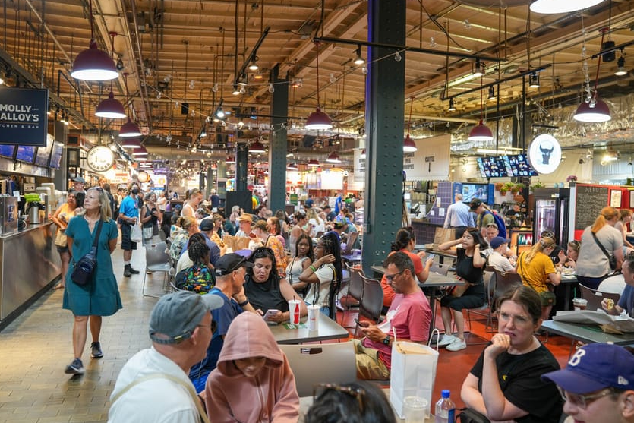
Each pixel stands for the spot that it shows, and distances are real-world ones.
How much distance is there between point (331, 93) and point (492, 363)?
1507 centimetres

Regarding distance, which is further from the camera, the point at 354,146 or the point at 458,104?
the point at 354,146

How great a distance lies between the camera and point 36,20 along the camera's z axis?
10125mm

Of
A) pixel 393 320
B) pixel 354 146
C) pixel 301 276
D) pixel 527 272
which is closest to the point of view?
pixel 393 320

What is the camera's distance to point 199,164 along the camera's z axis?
143ft

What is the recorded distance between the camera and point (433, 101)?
1819cm

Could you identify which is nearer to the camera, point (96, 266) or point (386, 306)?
point (96, 266)

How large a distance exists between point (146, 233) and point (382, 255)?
674cm

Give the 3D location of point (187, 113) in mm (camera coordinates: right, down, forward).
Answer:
(-4409, -3324, 17554)

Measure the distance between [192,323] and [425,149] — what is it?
14376 millimetres

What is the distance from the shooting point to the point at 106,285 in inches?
201

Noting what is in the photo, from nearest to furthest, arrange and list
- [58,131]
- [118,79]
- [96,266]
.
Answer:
1. [96,266]
2. [118,79]
3. [58,131]

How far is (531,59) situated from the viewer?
11.8m

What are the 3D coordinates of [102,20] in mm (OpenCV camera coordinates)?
(-3279, -2929, 7919)

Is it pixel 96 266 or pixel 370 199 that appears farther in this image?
pixel 370 199

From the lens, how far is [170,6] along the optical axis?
9.46 metres

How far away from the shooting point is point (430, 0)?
8.94 m

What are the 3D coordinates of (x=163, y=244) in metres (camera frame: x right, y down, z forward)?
(-2.65, 0.57, 8.92)

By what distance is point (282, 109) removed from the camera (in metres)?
14.5

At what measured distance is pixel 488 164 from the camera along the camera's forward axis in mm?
16161

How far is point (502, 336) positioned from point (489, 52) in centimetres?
1062

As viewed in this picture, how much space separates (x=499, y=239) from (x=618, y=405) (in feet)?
21.6

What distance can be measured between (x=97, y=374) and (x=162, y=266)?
359 centimetres
